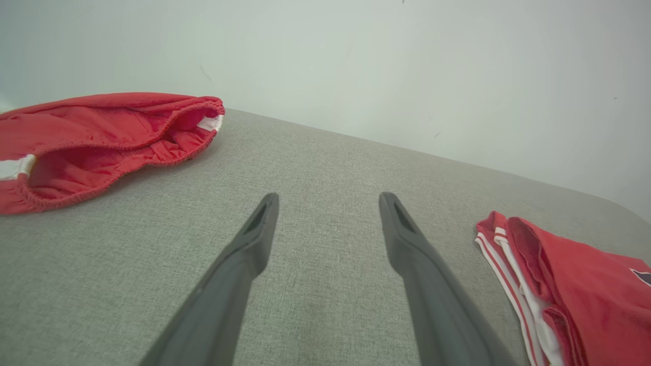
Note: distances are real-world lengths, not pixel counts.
[INFO] spatial distance the point at (412, 72) to the point at (401, 264): 58 centimeters
[INFO] real distance the point at (467, 58) to the point at (476, 103): 11 centimeters
[INFO] sensor-to-point at (406, 150) distance: 46 centimeters
[INFO] more distant of the point at (467, 58) / the point at (501, 223): the point at (467, 58)
[INFO] the point at (476, 103) or the point at (177, 170) in front: the point at (177, 170)
[INFO] distance the point at (177, 170) to the point at (406, 150): 37 centimeters
